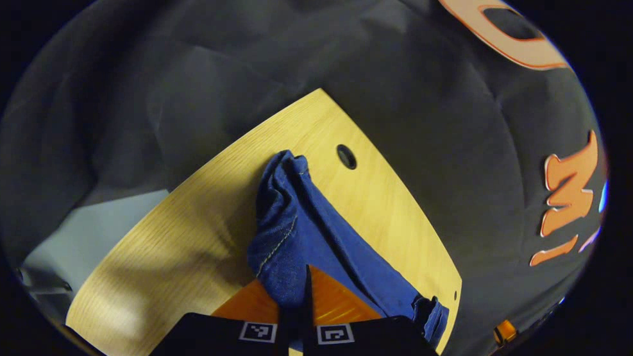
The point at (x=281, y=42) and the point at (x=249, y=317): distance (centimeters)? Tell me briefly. Around 52.6 cm.
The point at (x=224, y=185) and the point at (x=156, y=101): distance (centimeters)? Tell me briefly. Around 50.5 cm.
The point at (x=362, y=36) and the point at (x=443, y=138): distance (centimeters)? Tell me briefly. Around 30.3 cm.
